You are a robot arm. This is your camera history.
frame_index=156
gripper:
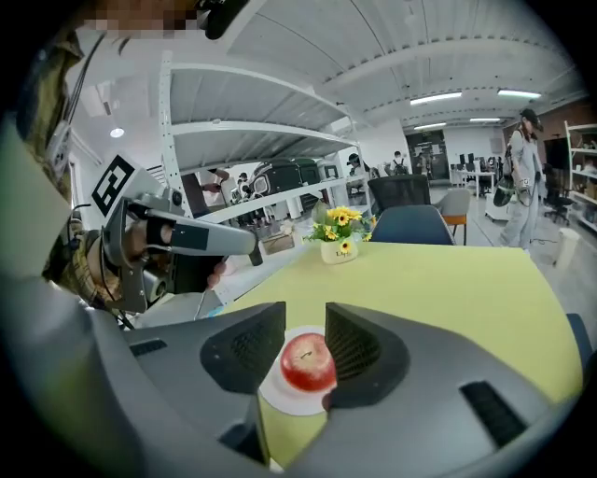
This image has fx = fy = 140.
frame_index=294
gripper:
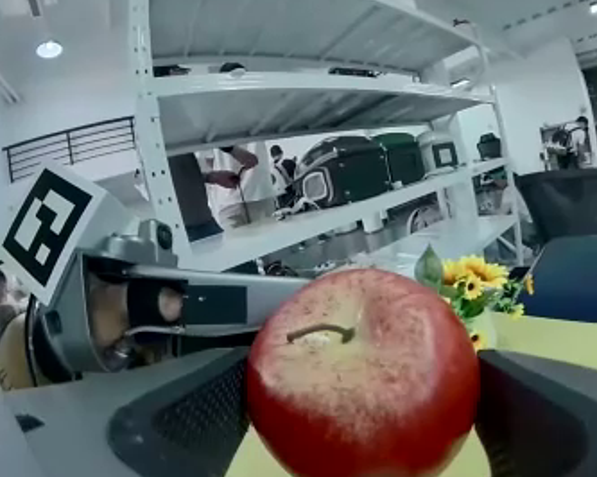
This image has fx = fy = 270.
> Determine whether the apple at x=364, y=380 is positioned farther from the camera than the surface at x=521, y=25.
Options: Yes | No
No
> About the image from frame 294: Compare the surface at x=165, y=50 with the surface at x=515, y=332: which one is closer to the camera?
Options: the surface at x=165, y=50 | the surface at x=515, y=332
the surface at x=515, y=332
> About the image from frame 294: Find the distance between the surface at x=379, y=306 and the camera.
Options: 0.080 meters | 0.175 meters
0.080 meters
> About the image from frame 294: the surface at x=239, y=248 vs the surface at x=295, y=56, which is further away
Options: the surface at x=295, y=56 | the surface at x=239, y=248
the surface at x=295, y=56
